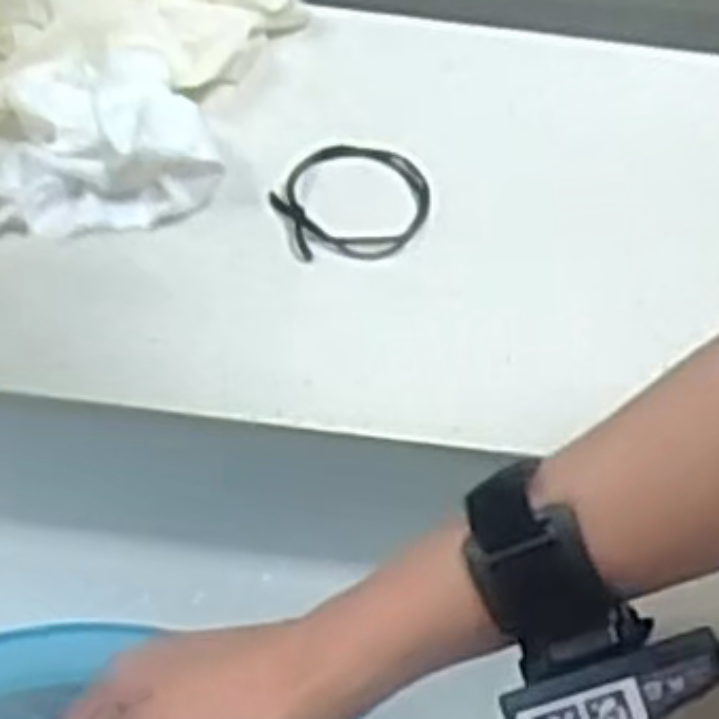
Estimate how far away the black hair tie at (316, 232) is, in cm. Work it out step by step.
Opposite edges: (269, 202), (431, 202)
Real span ≈ 7.3 cm
Span in the image = 431 − 269 = 162 px
Focal length ≈ 1330 px
Depth = focal length × real span ÷ span in the image = 1330 × 7.3 ÷ 162 = 59.9 cm
